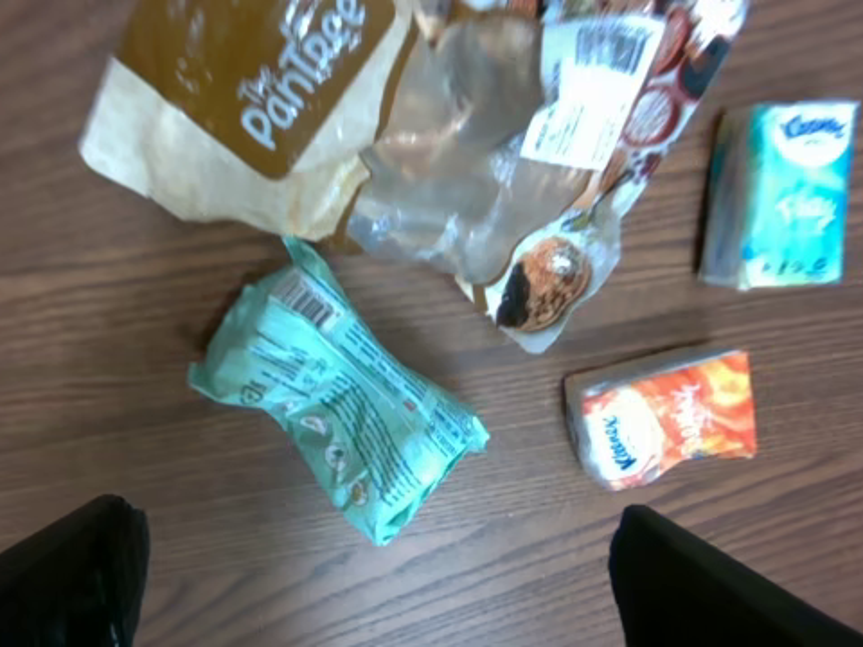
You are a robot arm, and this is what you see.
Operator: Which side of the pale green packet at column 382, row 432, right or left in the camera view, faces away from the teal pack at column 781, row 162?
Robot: Left
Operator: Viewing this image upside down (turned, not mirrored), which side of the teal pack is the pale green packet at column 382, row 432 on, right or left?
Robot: Right
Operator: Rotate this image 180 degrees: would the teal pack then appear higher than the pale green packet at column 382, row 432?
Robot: No
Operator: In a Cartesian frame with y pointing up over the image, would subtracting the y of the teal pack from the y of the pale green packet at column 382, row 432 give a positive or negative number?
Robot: Negative
